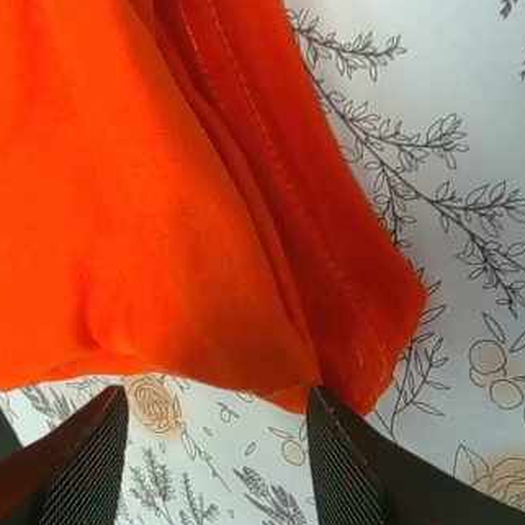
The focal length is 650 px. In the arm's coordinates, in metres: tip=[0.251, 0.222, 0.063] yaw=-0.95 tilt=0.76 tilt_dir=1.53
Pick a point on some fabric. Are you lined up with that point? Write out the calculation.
Fabric: pixel (80, 64)
Going straight down, the gripper lands at: (230, 388)
Offset right in the picture ≈ -0.040 m
Offset up in the picture ≈ 0.071 m
Picture right, in the arm's axes = (cos(yaw), sin(yaw)) = (cos(-0.95), sin(-0.95)) = (0.582, -0.813)
Picture up, in the arm's axes = (-sin(yaw), cos(yaw)) = (0.813, 0.582)
Move = offset right · picture right + offset up · picture up = -0.040 · (0.582, -0.813) + 0.071 · (0.813, 0.582) = (0.034, 0.074) m
New position = tip + move = (0.251, 0.222) + (0.034, 0.074) = (0.285, 0.296) m
Length of the move = √(0.034² + 0.074²) = 0.081 m
Lined up (within 0.02 m)? 0.081 ≥ 0.02, so no
